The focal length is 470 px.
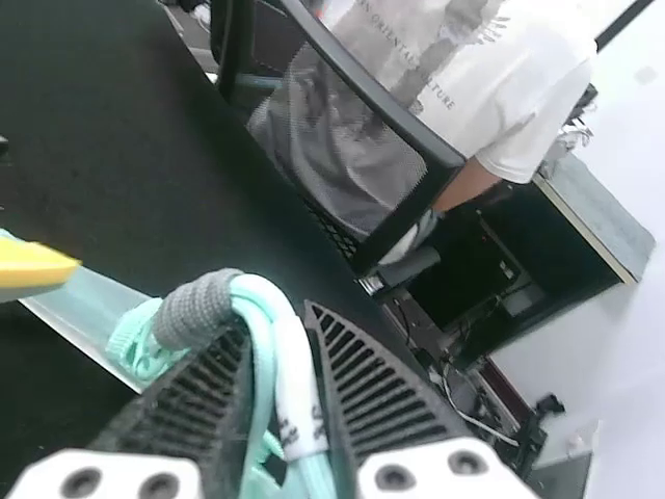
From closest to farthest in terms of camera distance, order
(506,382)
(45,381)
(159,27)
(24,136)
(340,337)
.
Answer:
(340,337), (45,381), (24,136), (159,27), (506,382)

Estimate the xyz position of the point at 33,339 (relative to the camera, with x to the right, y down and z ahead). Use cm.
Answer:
(-20.6, 6.8, 33.3)

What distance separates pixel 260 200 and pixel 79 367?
0.285 m

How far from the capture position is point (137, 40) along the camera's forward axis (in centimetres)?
63.4

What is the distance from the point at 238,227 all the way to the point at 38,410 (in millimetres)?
261

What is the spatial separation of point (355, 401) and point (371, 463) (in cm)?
1.7

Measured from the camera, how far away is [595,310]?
153.2cm

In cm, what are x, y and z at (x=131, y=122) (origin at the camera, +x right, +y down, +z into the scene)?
(-21.8, -13.5, 52.9)

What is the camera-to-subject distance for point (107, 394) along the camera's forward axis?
0.338m

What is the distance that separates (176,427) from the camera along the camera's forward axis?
0.086 m

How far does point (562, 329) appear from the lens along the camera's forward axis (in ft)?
5.278

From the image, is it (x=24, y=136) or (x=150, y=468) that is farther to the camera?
(x=24, y=136)

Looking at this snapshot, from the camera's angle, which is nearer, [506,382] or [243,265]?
[243,265]

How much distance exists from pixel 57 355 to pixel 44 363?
0.010 meters

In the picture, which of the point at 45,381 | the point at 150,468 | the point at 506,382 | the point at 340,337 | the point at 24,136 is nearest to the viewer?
the point at 150,468

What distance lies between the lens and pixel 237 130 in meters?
0.633

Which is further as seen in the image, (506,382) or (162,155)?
(506,382)

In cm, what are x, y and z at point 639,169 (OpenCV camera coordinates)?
(100.1, -23.3, 151.4)

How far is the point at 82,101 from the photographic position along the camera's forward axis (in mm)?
507

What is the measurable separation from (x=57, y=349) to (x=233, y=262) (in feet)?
0.599

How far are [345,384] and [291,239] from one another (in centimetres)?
45.9

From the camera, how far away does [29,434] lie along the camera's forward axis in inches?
11.75

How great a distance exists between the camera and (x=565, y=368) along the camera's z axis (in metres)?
1.614
